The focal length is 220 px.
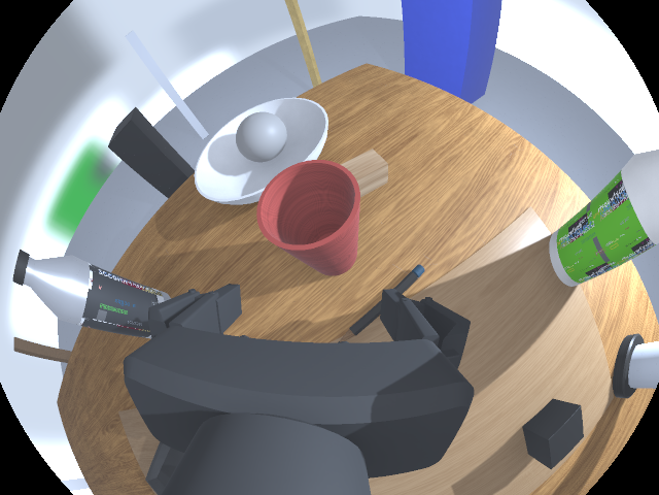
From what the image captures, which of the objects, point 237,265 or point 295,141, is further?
point 295,141

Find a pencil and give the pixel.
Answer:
(376, 310)

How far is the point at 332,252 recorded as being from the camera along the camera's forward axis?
0.437 ft

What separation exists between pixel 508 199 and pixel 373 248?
0.572ft

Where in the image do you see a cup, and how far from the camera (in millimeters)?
(313, 215), 188 millimeters

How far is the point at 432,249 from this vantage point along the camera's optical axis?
19.4 cm

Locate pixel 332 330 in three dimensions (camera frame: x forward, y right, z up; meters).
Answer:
(0.185, 0.002, -0.073)

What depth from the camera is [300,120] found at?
27.1cm

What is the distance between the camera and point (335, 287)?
200 millimetres

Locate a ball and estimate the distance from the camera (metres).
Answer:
(261, 136), 0.221 metres

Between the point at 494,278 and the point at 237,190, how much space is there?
30.8 centimetres

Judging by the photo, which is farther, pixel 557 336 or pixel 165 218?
pixel 165 218

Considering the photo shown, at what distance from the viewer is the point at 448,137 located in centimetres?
24.1

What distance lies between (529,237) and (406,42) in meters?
1.732

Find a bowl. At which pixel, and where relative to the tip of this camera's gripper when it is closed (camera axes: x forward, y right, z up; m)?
(248, 176), offset (0.122, -0.095, 0.135)

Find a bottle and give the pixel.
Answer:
(99, 293)

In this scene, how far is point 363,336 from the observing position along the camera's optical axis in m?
0.176

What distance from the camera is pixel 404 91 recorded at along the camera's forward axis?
0.297 m

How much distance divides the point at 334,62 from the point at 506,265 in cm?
276.8

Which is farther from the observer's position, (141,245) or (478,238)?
(141,245)

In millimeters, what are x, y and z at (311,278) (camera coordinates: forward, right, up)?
(207, -17, -30)

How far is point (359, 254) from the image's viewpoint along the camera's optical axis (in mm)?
207
